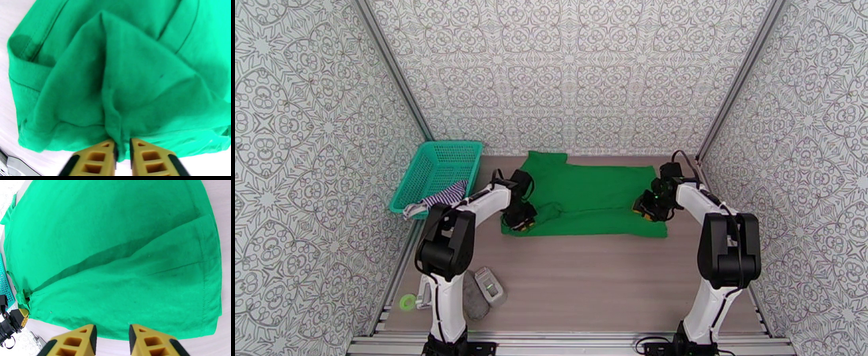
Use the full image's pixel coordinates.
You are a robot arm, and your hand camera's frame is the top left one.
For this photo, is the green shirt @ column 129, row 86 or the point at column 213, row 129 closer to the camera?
The green shirt @ column 129, row 86.
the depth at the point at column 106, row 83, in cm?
Approx. 7.3 cm.
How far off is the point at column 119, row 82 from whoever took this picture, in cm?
Approx. 7.2 cm.
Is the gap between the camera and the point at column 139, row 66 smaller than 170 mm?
Yes.
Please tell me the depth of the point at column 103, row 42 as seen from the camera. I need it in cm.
Approx. 6.4 cm.
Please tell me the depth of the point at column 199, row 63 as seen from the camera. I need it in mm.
Approx. 85 mm.
